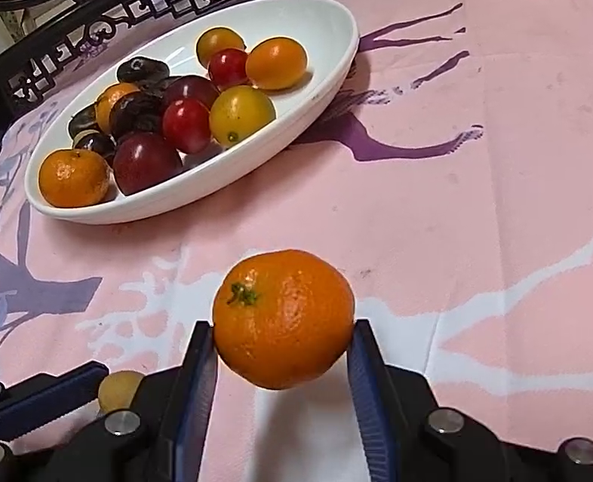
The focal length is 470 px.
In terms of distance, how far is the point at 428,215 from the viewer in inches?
7.62

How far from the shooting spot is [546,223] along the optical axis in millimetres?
167

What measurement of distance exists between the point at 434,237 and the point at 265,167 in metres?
0.110

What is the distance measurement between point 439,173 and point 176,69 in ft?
0.895

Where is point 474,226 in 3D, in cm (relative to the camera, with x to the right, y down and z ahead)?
(7.3, -0.5, 18.1)

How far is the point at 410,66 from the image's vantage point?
27.1 cm

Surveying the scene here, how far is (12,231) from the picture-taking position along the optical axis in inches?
12.47

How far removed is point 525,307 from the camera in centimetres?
14.9

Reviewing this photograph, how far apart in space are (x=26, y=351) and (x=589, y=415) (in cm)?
26.5

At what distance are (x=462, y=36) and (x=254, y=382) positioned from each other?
0.266 m

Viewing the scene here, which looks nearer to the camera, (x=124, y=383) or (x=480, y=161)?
(x=124, y=383)

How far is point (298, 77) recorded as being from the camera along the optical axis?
0.285 meters

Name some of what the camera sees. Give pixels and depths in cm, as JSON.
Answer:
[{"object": "orange mandarin", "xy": [284, 320], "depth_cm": 11.0}, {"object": "white oval plate", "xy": [322, 26], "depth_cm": 31.1}, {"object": "tan fruit", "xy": [118, 389], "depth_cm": 15.3}]

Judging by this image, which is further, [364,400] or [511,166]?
[511,166]

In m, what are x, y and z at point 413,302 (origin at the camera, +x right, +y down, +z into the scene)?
(0.044, 0.023, 0.170)

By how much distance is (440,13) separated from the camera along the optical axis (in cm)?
31.2

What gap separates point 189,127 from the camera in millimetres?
247
